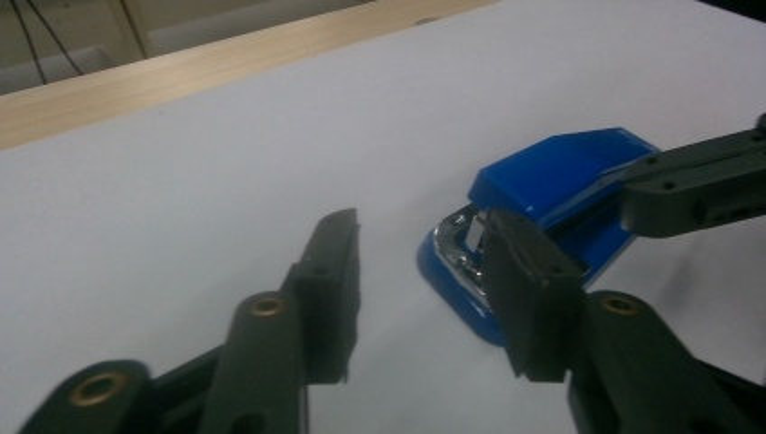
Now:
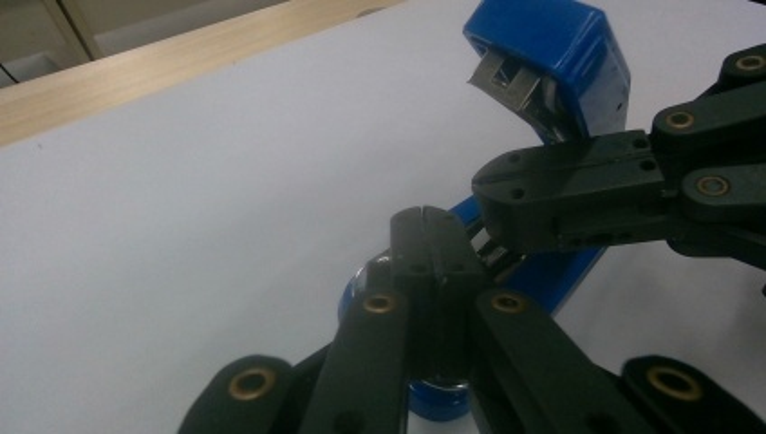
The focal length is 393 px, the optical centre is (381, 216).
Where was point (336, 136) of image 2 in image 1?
[404, 121]
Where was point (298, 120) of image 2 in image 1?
[370, 106]
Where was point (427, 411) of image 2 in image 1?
[487, 332]
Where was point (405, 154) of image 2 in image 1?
[463, 140]
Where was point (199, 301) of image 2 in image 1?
[297, 238]
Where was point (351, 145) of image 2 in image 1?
[416, 129]
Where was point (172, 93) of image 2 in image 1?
[261, 76]
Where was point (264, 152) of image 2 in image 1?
[343, 130]
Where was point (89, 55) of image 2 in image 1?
[142, 50]
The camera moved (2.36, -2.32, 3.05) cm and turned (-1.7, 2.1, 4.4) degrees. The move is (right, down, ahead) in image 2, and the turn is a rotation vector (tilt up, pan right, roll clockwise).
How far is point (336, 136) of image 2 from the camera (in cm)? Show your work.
In image 1: (404, 121)
Lens distortion: small
Without the rotation = (404, 121) rotated by (1.7, -2.1, -4.4) degrees = (382, 108)
Parallax in x = 382 − 336 = 46 px
Pixels from centre = 382 − 381 = 1 px
Depth = (focal length × move right − pixels from centre × move ahead) / parallax = (393 × 2.36 − 1 × 3.05) / 46 = (927.48 − 3.05) / 46 = 924.43 / 46 = 20.1 cm
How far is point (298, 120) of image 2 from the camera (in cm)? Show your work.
In image 1: (370, 106)
Lens distortion: small
Without the rotation = (370, 106) rotated by (1.7, -2.1, -4.4) degrees = (346, 95)
Parallax in x = 346 − 298 = 48 px
Pixels from centre = 346 − 381 = -35 px
Depth = (focal length × move right − pixels from centre × move ahead) / parallax = (393 × 2.36 − (-35) × 3.05) / 48 = (927.48 − (-106.75)) / 48 = 1034.23 / 48 = 21.5 cm
